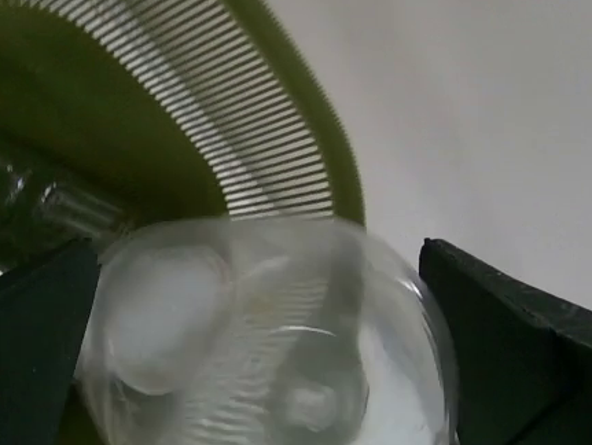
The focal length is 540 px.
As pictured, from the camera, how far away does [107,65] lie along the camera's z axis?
0.317m

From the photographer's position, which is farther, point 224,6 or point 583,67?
point 583,67

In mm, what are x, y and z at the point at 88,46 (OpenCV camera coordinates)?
(-123, -104, 307)

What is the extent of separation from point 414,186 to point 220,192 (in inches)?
15.05

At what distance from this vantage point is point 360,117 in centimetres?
64.4

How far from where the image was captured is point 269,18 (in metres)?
0.285

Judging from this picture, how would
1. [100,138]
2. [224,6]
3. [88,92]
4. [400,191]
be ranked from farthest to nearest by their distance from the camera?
[400,191] → [100,138] → [88,92] → [224,6]

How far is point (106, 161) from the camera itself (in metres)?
0.378

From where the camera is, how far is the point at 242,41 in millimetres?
301

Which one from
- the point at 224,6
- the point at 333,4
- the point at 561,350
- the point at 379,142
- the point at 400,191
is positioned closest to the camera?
the point at 561,350

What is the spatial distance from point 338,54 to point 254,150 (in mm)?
189

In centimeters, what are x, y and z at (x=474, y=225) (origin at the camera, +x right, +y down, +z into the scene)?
(23.4, 0.4, 71.6)

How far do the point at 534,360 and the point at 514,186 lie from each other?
0.608 m

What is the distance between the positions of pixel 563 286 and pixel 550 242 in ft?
0.294

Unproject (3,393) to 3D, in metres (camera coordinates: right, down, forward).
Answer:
(-0.055, 0.032, 0.100)

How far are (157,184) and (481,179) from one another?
424 millimetres

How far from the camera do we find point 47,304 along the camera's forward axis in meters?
0.117

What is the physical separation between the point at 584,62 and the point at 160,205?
420 millimetres

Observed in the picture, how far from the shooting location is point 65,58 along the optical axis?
1.039ft

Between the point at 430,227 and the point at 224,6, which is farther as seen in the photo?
the point at 430,227

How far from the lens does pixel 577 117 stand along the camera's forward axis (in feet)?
1.824

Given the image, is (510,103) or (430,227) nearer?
(510,103)

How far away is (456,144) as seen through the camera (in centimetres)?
62.9
